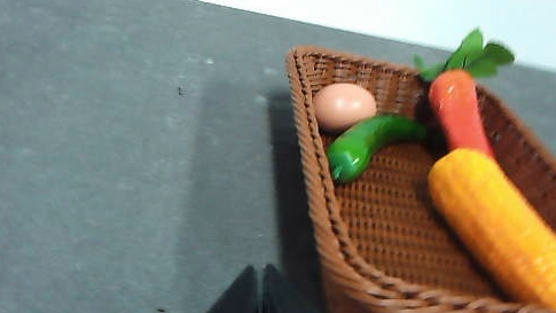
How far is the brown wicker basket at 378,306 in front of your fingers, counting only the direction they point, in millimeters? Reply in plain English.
77 mm or so.
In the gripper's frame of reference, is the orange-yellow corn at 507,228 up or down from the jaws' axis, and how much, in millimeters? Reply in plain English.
You'd move 80 mm down.
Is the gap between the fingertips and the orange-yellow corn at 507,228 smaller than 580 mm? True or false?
true
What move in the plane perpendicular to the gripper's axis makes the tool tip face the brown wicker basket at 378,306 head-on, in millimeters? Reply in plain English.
Correction is 48 mm right and 65 mm down.
